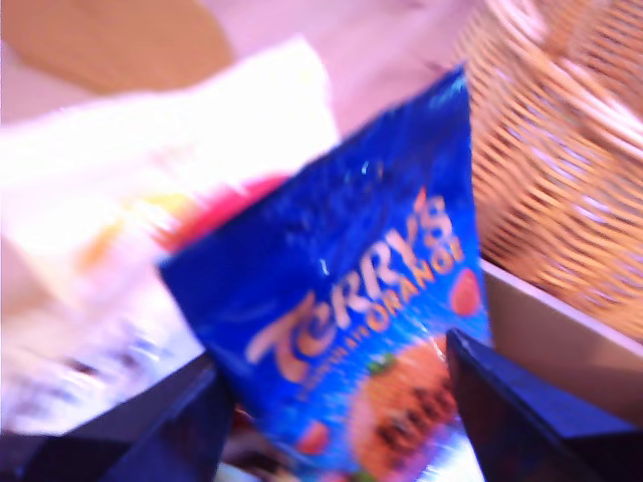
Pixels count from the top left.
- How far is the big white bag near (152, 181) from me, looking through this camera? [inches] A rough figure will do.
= 6
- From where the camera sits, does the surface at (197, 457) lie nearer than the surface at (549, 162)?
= Yep.
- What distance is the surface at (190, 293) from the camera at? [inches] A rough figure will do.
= 3
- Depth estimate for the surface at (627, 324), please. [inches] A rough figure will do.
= 8
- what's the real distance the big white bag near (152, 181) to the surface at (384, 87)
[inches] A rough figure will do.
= 10
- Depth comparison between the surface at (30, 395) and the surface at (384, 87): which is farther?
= surface at (384, 87)
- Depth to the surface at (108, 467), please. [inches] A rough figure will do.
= 3
